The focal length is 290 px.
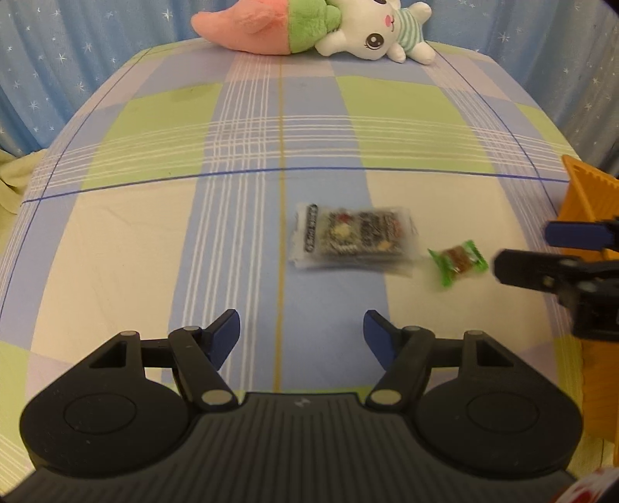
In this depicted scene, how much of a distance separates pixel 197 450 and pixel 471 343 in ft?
0.275

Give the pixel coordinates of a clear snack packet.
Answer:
(354,240)

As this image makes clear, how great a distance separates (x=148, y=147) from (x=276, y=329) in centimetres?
23.6

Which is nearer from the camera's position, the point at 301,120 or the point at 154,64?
the point at 301,120

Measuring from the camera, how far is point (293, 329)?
17.6 cm

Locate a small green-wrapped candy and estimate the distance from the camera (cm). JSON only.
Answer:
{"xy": [458, 261], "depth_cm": 18.3}

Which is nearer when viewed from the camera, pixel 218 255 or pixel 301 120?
pixel 218 255

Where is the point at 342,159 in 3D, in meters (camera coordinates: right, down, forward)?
(0.037, -0.077, 0.250)

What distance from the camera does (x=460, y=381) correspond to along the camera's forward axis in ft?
0.198

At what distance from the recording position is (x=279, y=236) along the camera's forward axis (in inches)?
8.30

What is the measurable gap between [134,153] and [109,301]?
16.8 cm

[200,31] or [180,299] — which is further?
[200,31]

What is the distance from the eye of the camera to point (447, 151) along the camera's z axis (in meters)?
0.258

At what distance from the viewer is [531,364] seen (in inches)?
5.96

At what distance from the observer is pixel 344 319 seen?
0.179 metres

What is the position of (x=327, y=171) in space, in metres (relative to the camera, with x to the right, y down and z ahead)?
(0.022, -0.063, 0.242)

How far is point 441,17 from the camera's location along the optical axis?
1.431 feet

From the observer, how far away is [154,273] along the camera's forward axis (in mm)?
197

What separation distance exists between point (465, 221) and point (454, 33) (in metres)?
0.559
